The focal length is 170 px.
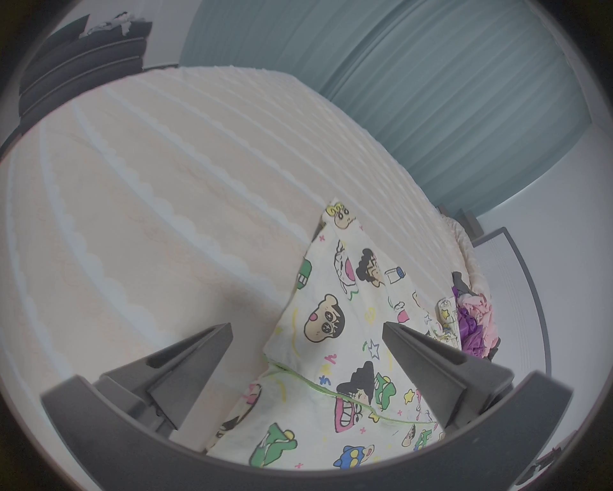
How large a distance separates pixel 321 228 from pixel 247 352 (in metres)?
0.161

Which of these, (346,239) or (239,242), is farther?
(346,239)

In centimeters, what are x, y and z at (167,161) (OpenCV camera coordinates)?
(-15.2, -9.1, 13.7)

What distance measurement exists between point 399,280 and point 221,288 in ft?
0.820

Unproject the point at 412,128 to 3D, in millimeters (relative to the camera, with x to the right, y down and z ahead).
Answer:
(773, -845, 916)

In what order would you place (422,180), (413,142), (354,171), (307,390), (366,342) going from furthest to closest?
(422,180)
(413,142)
(354,171)
(366,342)
(307,390)

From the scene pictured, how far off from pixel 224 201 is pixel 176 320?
0.118 metres

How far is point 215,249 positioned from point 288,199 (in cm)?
11.3

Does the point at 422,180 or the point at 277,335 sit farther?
the point at 422,180

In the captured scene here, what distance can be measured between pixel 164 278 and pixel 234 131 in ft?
0.760

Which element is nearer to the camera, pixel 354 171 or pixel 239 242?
pixel 239 242

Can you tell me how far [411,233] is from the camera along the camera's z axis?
410 millimetres

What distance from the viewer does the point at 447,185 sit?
1089 mm

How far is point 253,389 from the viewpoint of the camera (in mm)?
96

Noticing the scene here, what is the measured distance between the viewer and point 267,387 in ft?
0.332

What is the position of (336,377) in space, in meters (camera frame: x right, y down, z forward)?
(0.029, 0.122, 0.127)

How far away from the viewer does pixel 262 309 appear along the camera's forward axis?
5.19 inches

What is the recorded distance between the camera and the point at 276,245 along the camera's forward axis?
6.63 inches

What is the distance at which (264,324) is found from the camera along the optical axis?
127mm

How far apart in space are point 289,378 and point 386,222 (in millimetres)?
340

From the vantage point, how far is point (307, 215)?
0.701 feet

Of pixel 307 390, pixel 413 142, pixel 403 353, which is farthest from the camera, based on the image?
pixel 413 142

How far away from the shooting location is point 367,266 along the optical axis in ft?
0.705
